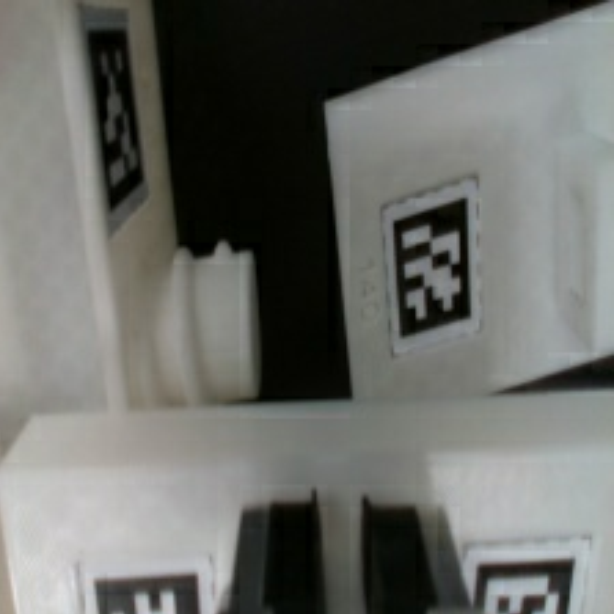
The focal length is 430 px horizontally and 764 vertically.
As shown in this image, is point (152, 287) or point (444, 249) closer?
point (152, 287)

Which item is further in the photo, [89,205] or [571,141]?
[571,141]

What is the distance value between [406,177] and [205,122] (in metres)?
0.056

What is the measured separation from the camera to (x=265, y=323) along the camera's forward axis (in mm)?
133

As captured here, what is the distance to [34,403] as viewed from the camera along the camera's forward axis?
13.1 centimetres

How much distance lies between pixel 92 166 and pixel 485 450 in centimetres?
7.2

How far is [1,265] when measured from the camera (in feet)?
0.407

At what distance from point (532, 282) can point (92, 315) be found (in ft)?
0.405

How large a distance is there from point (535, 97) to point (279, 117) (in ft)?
0.217

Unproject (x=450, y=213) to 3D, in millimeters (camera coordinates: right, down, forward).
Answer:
(38, -14, 114)

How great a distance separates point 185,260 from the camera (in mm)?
94

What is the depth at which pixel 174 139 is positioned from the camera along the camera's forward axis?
0.122 meters

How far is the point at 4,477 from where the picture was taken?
0.069 metres

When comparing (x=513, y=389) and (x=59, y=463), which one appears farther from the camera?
(x=513, y=389)

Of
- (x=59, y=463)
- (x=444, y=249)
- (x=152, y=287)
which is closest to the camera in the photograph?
(x=59, y=463)

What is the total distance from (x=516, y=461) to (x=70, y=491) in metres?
0.072

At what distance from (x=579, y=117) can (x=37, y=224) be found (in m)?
0.145

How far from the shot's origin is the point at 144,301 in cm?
9.1

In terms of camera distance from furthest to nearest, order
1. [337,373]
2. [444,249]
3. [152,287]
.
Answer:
[337,373] → [444,249] → [152,287]

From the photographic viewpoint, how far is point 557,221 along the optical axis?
0.114 m

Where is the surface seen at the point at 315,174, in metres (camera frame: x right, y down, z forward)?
(0.002, -0.021, 0.125)

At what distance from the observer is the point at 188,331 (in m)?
0.089

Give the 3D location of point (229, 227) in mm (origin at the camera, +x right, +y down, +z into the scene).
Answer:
(-23, -13, 127)
